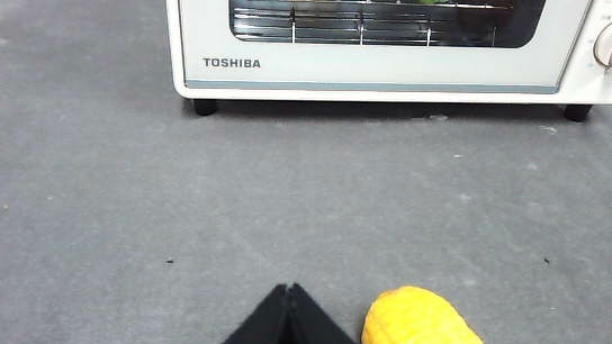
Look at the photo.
What's the move from fingertips to the yellow corn cob seen at (415, 333), per gripper axis? Answer in millimetres.
Answer:
Right: 51 millimeters, down: 54 millimeters, forward: 71 millimeters
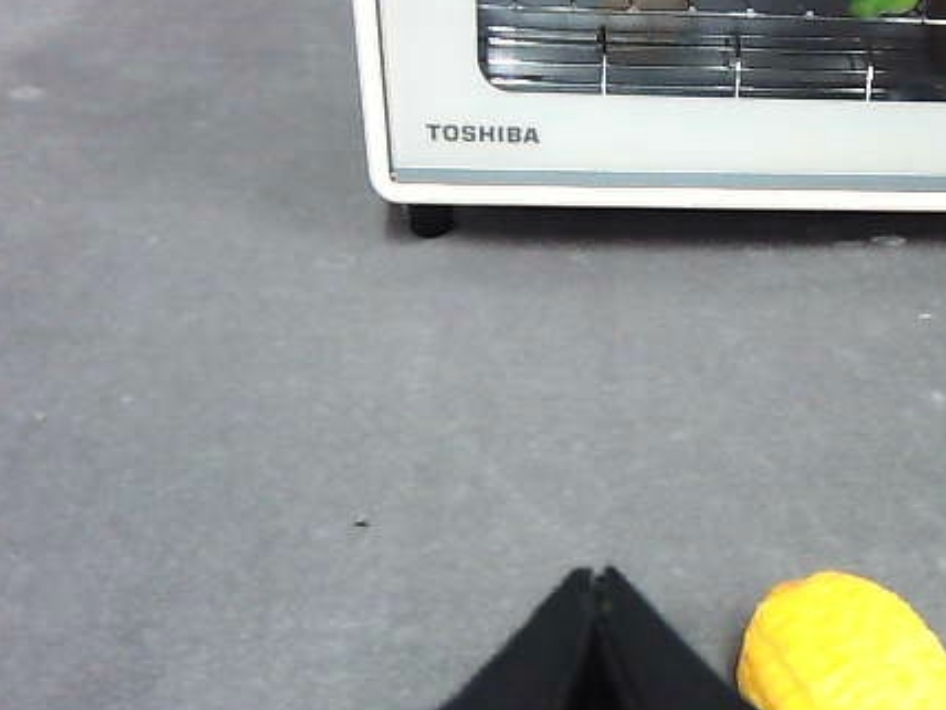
What's the move from fingertips to the yellow corn cob seen at (845, 664), per gripper axis? Answer in millimetres.
Answer:
Right: 51 millimeters, down: 54 millimeters, forward: 72 millimeters
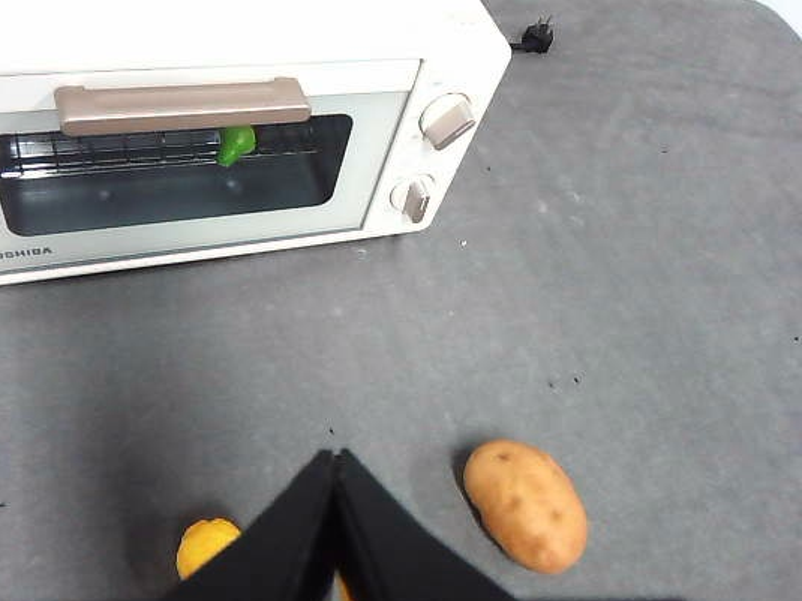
What's the move from fingertips to the handle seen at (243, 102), per gripper axis? Answer in millimetres.
Answer:
Left: 51 millimeters, up: 60 millimeters, forward: 294 millimeters
